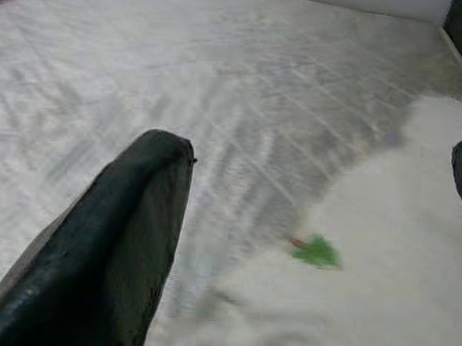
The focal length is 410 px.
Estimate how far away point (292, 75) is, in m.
0.927
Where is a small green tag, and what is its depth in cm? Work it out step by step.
Location: (315, 253)
Edge pixels: (297, 250), (338, 253)
Span in the image = sqrt((338 - 297)^2 + (253 - 250)^2) = 41 px
Actual span ≈ 3.8 cm
Depth = focal length * actual span / span in the image = 410 * 3.8 / 41 = 38.0 cm
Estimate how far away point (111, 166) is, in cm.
7.6
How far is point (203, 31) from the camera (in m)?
1.037
